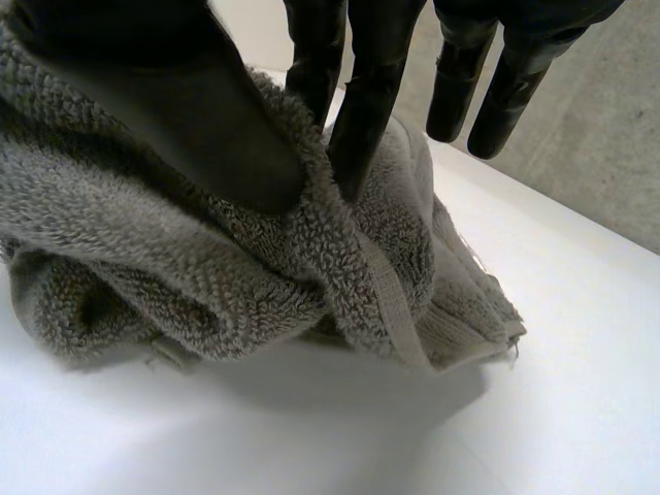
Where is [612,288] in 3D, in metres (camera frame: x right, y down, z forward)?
(0.286, 0.044, 0.403)

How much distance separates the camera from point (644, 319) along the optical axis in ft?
1.20

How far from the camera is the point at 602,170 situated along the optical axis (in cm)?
58.5

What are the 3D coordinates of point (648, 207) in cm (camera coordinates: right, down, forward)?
(44.1, -5.0, 55.1)

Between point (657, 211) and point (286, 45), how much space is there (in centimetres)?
73.8

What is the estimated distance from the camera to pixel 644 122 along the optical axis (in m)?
0.54

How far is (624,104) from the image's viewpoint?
0.56m

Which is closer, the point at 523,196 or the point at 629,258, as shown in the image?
the point at 629,258

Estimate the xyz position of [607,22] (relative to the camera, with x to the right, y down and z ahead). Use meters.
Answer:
(0.391, -0.309, 0.560)

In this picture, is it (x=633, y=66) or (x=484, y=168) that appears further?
(x=484, y=168)

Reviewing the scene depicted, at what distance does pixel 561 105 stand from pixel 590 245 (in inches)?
9.61

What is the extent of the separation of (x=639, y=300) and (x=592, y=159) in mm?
278

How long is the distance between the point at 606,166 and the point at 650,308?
0.28 metres

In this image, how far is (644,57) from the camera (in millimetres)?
536

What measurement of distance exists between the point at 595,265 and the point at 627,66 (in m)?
0.31

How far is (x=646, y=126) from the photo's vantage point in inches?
21.35

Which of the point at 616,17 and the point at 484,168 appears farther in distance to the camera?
the point at 484,168

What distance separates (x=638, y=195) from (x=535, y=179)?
0.461ft

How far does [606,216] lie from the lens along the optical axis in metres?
0.59

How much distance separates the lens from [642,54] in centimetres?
53.6

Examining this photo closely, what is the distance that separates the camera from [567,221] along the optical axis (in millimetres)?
565
